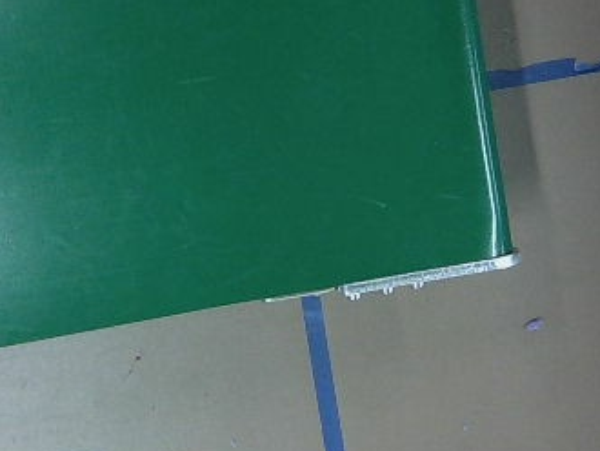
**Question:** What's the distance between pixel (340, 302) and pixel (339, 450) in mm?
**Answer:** roughly 79 mm

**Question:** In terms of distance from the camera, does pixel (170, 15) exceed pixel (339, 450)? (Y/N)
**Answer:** N

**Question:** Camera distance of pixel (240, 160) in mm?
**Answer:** roughly 361 mm

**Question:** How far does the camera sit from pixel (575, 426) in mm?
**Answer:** roughly 461 mm

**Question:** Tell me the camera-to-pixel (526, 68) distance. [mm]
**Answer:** roughly 428 mm

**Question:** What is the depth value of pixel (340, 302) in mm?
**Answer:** roughly 442 mm

